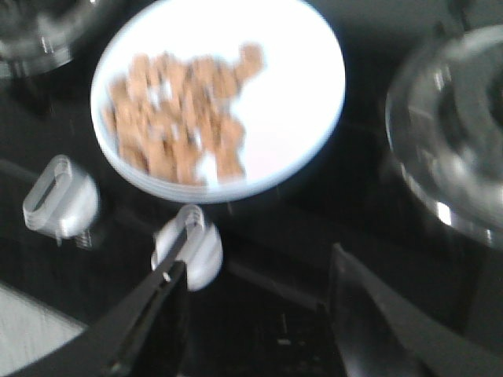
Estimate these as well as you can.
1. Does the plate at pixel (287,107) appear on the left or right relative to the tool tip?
right
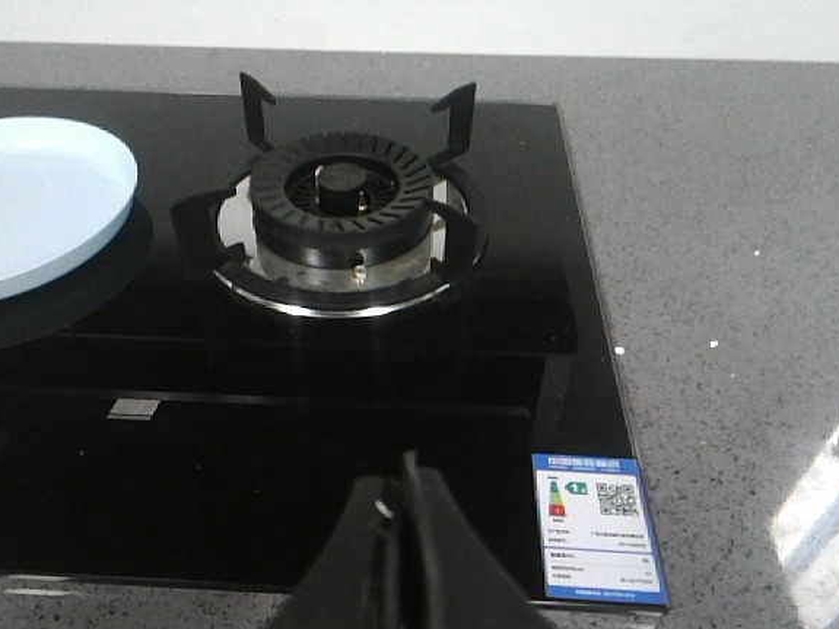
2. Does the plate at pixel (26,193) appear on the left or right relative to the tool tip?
left
